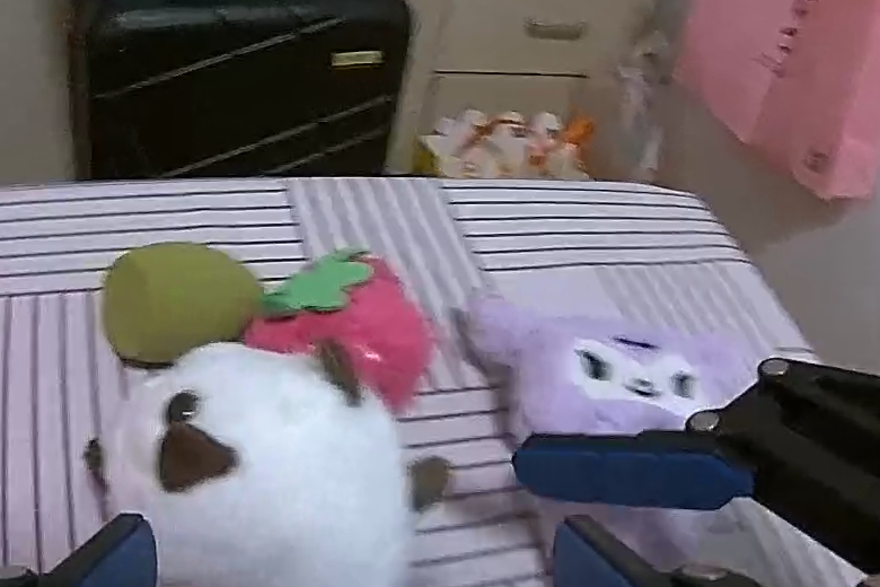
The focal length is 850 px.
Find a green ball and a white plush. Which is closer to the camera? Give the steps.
Green ball: at (169, 296), depth ~ 25.1 cm
White plush: at (289, 551), depth ~ 17.3 cm
Compare the depths: 17.3 < 25.1
Answer: white plush
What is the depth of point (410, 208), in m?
0.35
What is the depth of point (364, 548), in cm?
17.9
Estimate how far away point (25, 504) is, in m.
0.23
